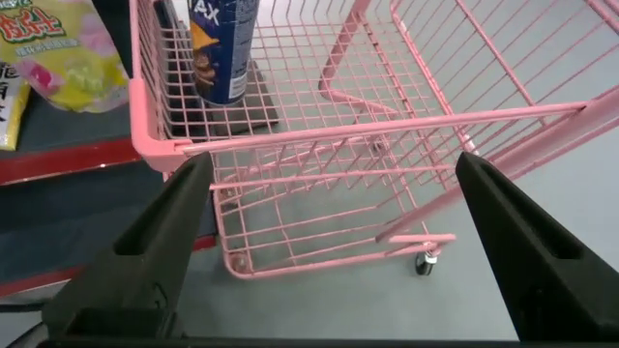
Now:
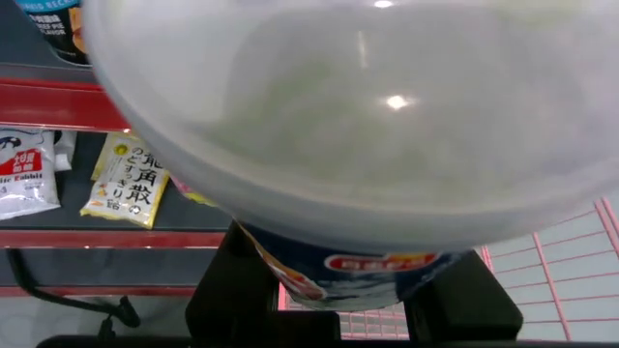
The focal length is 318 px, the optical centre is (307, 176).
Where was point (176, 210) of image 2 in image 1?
[48, 125]
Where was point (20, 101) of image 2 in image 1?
out of view
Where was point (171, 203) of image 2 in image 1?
[40, 118]
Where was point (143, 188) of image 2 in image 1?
out of view
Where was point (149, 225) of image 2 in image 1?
[10, 147]
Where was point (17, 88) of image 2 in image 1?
out of view
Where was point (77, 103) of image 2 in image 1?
out of view
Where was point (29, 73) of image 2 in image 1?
out of view
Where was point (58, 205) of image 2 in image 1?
out of view
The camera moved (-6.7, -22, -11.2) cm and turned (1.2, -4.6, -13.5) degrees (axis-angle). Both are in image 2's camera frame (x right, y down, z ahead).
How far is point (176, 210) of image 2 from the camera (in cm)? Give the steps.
In image 1: (48, 125)
Lens distortion: small
Corrected for the turn = (48, 125) rotated by (-1.2, 4.6, 13.5) degrees = (106, 82)
Parallax in y = 82 - 210 = -128 px
Pixels from centre = 82 - 176 = -94 px
Depth = (focal length · move down - pixels from centre · move ahead) / parallax = (318 · (-22) - (-94) · (-11.2)) / (-128) = (-6996 - 1052.8) / (-128) = -8048.8 / (-128) = 62.9 cm
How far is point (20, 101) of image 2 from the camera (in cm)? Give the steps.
In image 1: out of view, so can't triangulate
Depth ≈ 23.7 cm
